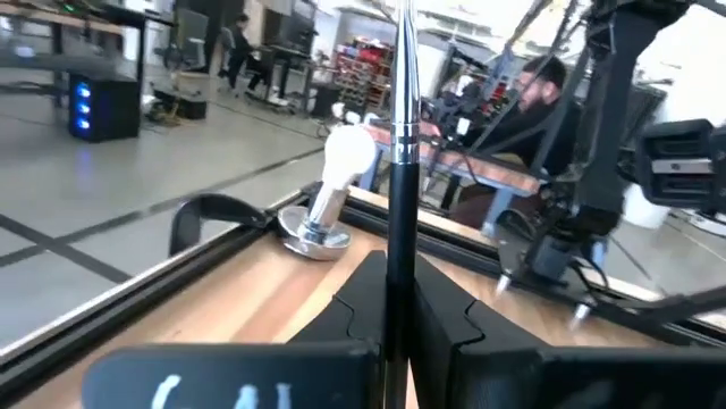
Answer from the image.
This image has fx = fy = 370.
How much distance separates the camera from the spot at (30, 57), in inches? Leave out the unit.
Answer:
107.1
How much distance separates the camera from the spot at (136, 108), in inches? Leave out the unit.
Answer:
119.1
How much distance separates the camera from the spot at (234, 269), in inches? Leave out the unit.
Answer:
14.7
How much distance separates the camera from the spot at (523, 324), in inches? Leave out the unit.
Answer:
16.8
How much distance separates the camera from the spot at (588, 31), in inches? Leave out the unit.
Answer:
19.6
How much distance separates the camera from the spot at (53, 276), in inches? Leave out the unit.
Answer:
56.8
